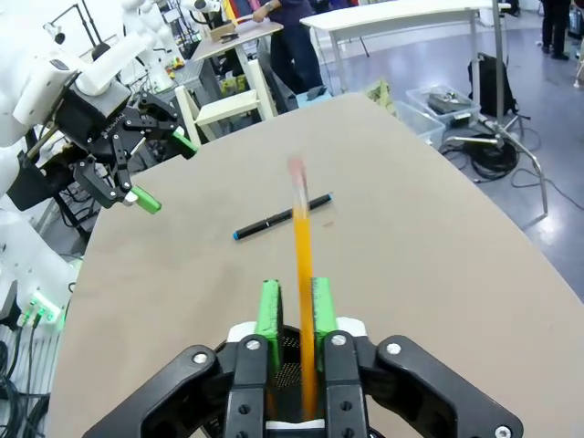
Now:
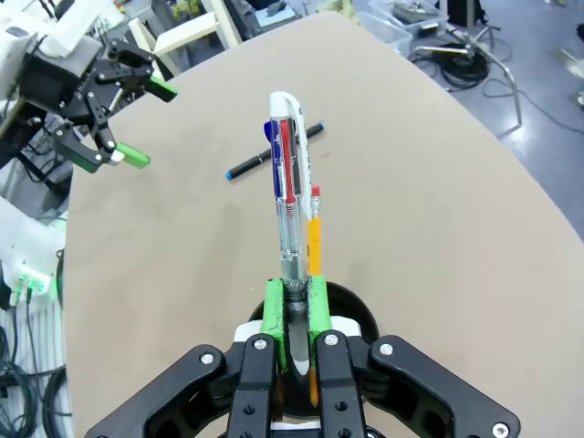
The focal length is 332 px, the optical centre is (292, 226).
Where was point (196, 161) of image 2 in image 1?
[210, 219]
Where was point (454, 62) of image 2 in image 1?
[485, 153]
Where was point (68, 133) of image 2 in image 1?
[90, 166]
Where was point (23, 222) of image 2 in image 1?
[44, 250]
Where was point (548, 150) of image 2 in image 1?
[574, 238]
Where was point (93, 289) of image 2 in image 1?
[93, 320]
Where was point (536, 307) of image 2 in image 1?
[532, 381]
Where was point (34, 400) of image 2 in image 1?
[19, 417]
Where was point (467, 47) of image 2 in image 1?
[497, 137]
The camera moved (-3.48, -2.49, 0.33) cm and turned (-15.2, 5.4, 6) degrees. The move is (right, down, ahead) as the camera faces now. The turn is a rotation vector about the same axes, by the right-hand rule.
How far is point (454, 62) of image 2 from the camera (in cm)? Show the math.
Match in image 1: (485, 153)
Lens distortion: too large to triangulate
Depth by eye ~ 141.2 cm
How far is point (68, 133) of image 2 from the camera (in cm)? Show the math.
Match in image 1: (90, 166)
Lens distortion: too large to triangulate
Depth by eye ~ 23.8 cm
